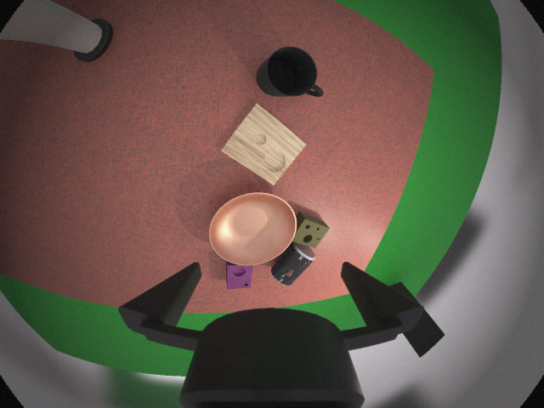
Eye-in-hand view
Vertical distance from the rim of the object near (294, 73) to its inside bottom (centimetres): 8.7 centimetres
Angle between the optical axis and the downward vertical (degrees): 32 degrees
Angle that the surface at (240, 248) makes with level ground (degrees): 40 degrees
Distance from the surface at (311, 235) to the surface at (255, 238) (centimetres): 14.0 centimetres
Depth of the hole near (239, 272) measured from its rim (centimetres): 0.8 centimetres
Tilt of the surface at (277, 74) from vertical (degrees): 90 degrees
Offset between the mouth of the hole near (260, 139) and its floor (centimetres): 0.4 centimetres
